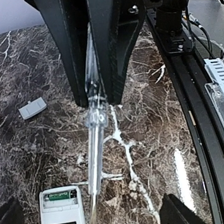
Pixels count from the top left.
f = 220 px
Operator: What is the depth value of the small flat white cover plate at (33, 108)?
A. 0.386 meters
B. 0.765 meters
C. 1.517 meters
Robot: A
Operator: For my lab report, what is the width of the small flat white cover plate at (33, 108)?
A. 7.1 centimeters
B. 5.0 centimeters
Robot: B
